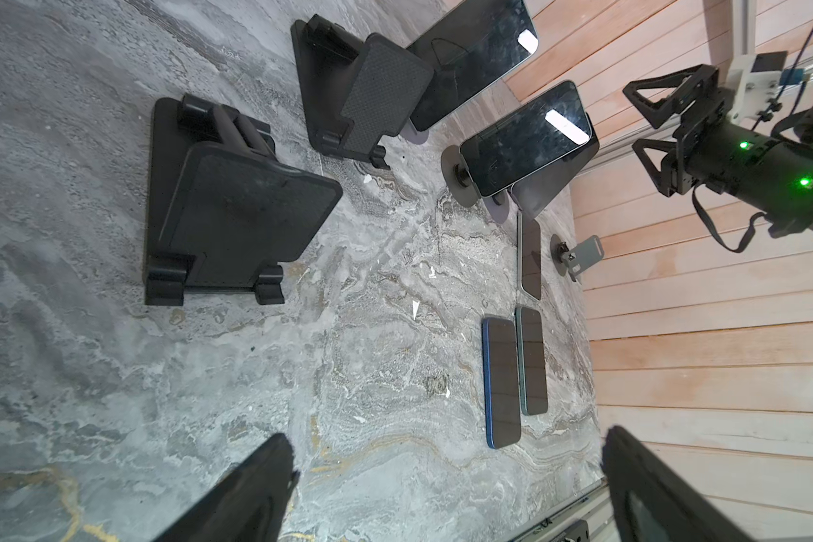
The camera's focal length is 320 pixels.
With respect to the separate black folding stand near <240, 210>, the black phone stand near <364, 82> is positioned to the right in the frame.
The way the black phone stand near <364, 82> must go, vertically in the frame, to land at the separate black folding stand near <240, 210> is down.
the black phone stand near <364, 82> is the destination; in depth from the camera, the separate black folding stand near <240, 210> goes farther
